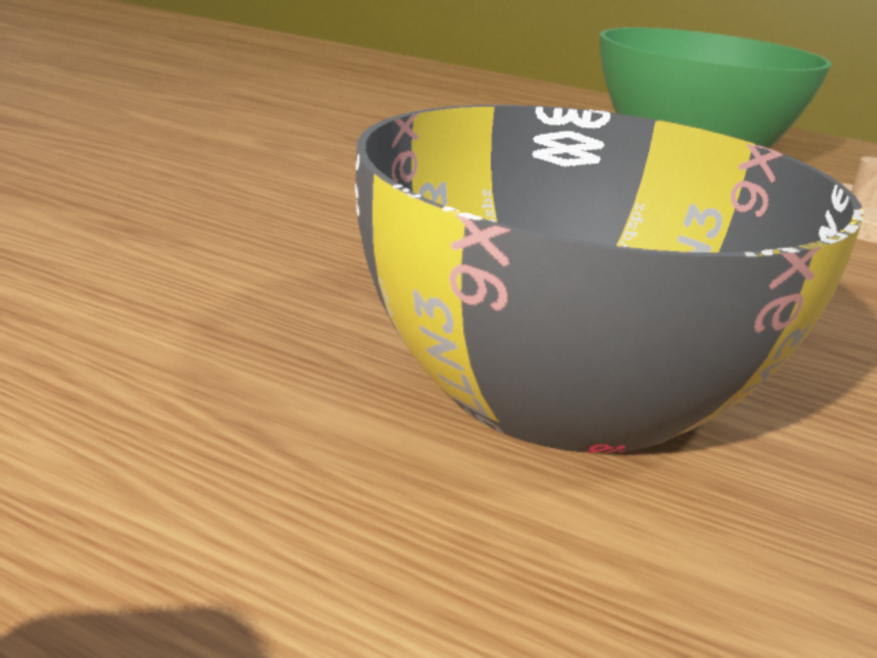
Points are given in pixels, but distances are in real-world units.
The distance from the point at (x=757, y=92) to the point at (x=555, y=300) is 0.329 m.
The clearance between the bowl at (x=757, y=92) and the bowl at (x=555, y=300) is 0.176 m.
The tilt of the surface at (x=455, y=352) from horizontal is 68 deg.
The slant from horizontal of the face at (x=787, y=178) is 89 deg.
